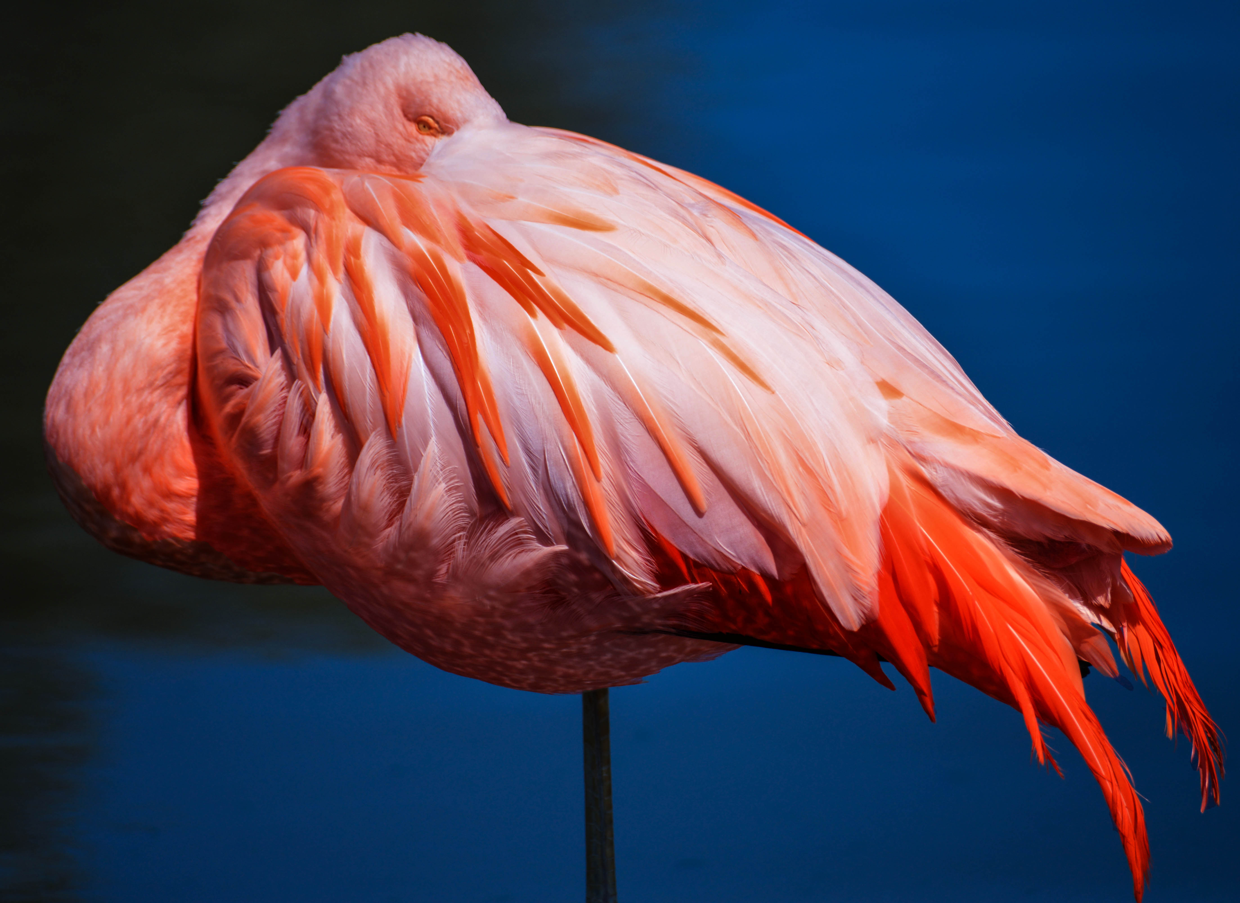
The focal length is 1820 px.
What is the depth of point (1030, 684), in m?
0.82
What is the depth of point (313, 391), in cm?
86.2
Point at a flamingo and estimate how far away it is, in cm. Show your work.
Location: (590, 434)
Endpoints: (122, 286), (1207, 711)
Size in the image = √((1207 - 122)² + (711 - 286)²) = 1165 px
True size ≈ 55.0 cm
Distance = focal length × true size / size in the image = 1820 × 55.0 / 1165 = 85.9 cm
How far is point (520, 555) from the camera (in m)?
0.84
